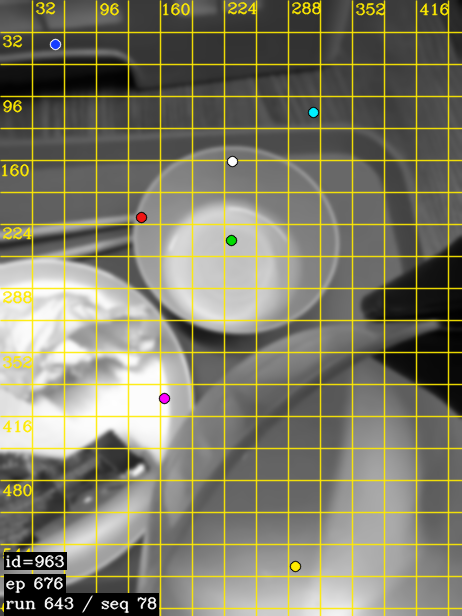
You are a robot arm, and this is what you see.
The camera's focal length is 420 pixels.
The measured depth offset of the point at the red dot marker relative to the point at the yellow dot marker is 125 mm.
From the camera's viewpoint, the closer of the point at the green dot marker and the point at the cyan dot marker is the point at the green dot marker.
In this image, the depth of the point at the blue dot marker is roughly 288 mm.
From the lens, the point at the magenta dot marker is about 258 mm away.
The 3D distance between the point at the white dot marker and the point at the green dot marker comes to 52 mm.
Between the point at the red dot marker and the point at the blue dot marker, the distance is 148 mm.
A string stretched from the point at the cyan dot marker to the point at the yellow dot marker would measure 320 mm.
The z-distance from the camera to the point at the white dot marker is 269 mm.
